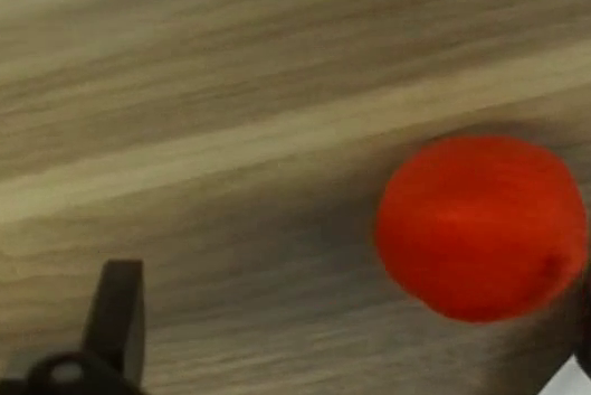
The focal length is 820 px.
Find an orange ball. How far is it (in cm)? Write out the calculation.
Location: (482, 220)
Edge pixels: (375, 228), (587, 228)
Span in pixels = 587 - 375 = 212 px
Actual span: about 4.3 cm
Distance from the camera = focal length * actual span / span in pixels = 820 * 4.3 / 212 = 16.6 cm
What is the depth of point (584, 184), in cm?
20.2
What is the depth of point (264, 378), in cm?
23.6
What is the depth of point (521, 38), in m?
0.190
